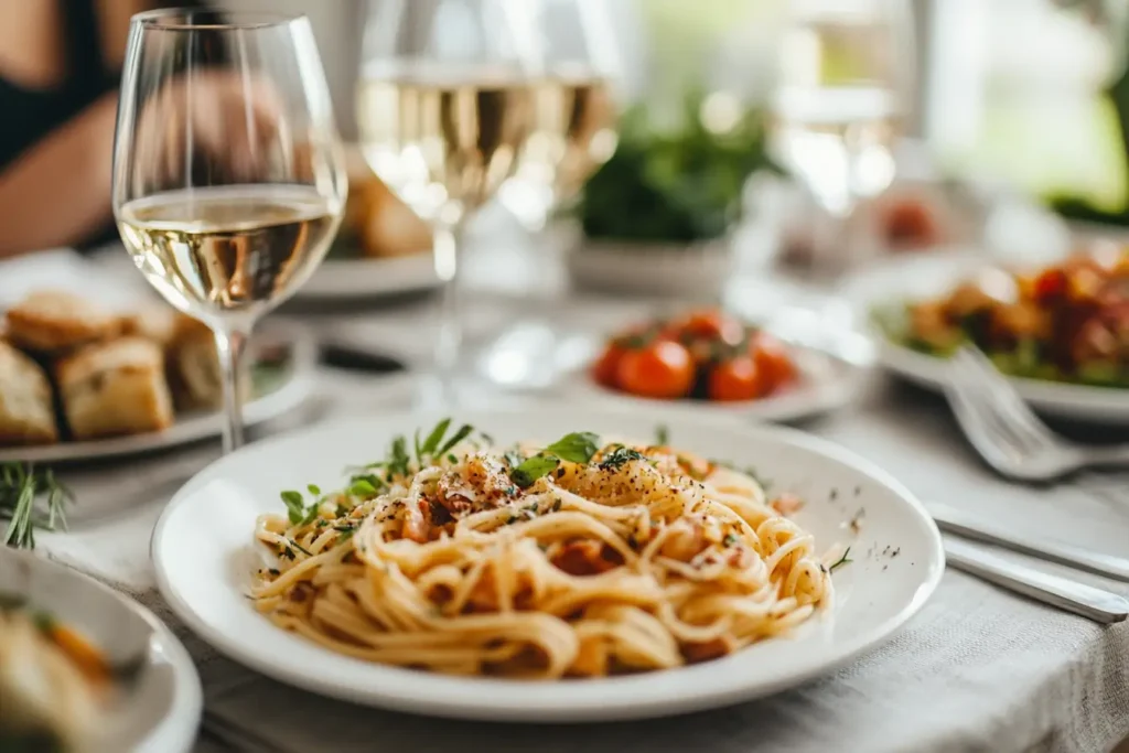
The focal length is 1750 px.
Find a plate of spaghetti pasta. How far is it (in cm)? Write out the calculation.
Pixel: (543, 561)
Edge pixels: (152, 556), (943, 561)
Apparent span = √((943 - 152)² + (561 - 556)²) = 791 px
True span ≈ 28.2 cm
Depth = focal length × true span / apparent span = 1750 × 28.2 / 791 = 62.4 cm
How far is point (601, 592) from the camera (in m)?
0.598
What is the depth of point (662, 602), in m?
0.599
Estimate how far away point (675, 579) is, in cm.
61.2
